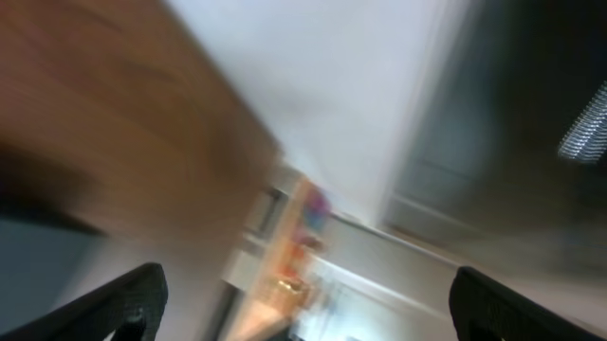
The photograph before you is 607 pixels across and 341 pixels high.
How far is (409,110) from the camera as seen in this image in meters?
0.516

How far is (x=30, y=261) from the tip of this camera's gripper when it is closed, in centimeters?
32.3

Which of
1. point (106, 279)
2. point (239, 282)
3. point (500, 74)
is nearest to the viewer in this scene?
point (500, 74)

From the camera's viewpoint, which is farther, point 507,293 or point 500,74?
point 500,74

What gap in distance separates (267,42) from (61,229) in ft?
1.104

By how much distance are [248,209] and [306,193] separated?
0.454 metres

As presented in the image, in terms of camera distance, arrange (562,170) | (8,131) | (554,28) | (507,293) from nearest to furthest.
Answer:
(507,293) → (8,131) → (554,28) → (562,170)

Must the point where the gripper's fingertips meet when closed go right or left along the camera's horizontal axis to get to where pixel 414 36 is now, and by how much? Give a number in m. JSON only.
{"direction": "right", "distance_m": 0.119}

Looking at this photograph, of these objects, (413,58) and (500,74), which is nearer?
(413,58)

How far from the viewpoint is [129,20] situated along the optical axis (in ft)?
1.226

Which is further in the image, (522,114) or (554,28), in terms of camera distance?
(522,114)

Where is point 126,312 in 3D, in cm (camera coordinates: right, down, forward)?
(-4.5, 3.5, 7.6)

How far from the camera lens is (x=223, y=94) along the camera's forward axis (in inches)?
22.89

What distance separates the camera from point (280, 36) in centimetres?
41.3

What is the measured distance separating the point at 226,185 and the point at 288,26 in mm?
413

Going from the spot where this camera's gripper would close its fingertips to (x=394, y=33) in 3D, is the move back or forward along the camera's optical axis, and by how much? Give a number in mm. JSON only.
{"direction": "forward", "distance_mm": 245}

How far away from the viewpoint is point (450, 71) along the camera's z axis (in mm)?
428

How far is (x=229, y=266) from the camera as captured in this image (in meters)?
0.856

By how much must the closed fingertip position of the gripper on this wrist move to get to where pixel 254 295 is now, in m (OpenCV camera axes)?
(-0.188, 0.418, 1.025)

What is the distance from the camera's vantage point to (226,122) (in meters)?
0.618

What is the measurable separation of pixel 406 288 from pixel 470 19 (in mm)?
2910

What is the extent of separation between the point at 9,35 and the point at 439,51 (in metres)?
0.434

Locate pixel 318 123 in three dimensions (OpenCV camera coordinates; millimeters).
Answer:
(25, -104, 672)

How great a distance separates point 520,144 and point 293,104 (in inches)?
17.16

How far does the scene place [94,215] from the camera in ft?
1.385

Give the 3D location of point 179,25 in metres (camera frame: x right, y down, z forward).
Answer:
(-0.183, -0.211, 0.441)

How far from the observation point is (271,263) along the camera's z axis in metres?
1.168
